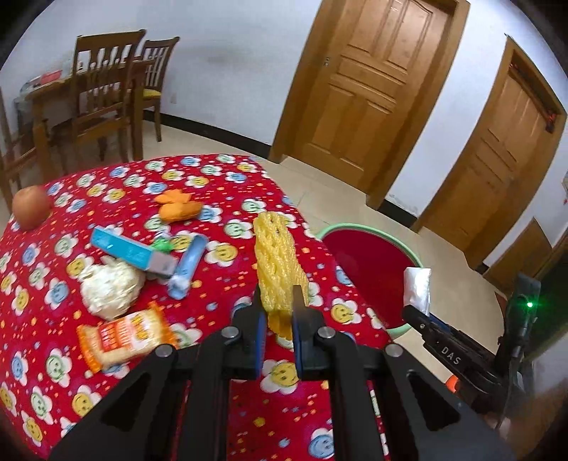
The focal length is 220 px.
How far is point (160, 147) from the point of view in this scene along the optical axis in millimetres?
1488

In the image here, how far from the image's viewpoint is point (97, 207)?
9.41 inches

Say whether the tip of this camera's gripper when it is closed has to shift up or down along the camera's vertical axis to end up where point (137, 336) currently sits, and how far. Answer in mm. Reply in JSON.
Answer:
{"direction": "down", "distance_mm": 50}

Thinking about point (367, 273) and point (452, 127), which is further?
point (452, 127)

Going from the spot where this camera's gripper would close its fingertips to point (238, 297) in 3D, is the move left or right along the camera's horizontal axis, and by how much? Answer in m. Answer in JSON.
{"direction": "left", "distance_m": 0.044}

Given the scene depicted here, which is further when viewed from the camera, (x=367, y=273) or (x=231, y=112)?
(x=231, y=112)

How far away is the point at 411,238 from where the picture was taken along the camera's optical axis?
153.4 centimetres

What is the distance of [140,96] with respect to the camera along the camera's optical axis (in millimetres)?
964

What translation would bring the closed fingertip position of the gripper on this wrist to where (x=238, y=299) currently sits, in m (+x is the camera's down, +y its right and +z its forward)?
(0.032, -0.044, 0.086)

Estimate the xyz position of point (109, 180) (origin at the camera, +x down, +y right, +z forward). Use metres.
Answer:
(-0.094, -0.299, 0.285)

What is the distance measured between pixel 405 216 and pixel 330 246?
1496 millimetres

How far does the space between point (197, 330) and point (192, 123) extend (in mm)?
2060

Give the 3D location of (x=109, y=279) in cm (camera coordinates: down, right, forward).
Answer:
(3.8, -14.5, 13.9)

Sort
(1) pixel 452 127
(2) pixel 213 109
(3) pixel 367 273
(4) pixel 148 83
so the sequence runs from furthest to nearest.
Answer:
(2) pixel 213 109, (4) pixel 148 83, (1) pixel 452 127, (3) pixel 367 273

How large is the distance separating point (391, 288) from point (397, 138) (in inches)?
58.86

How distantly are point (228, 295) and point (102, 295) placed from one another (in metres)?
0.128

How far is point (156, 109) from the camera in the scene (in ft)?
4.257

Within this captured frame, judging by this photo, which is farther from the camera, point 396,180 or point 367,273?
point 396,180

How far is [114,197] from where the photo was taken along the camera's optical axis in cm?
26.2

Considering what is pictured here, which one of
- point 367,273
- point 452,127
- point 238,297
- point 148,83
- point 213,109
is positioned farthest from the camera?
point 213,109

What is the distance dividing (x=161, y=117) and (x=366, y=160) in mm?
2041

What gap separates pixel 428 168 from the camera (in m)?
1.306

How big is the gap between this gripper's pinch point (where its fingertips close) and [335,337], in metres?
0.062

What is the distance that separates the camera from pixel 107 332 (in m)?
0.129

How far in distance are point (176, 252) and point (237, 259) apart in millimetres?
73

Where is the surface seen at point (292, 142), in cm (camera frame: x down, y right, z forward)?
(-79.7, 9.7, 176.9)

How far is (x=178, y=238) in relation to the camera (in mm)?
250
